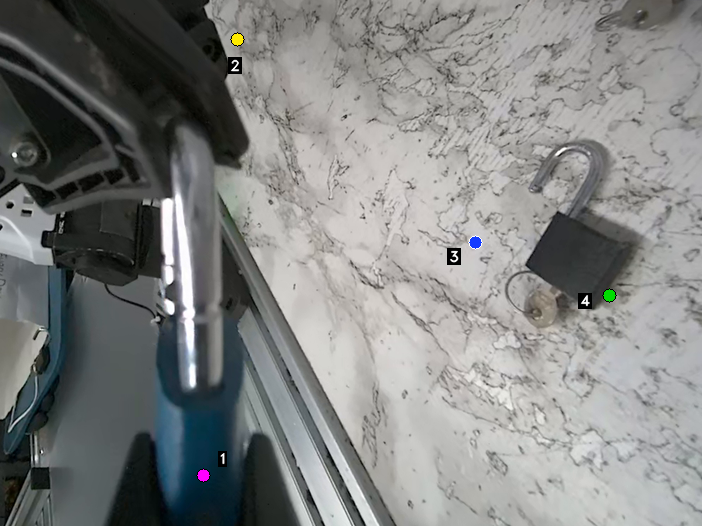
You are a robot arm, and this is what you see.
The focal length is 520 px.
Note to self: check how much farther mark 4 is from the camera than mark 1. Around 18 centimetres deeper.
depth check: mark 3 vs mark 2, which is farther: Mark 2, I'd say.
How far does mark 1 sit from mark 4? 22 centimetres or so.
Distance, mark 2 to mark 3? Best guess: 34 centimetres.
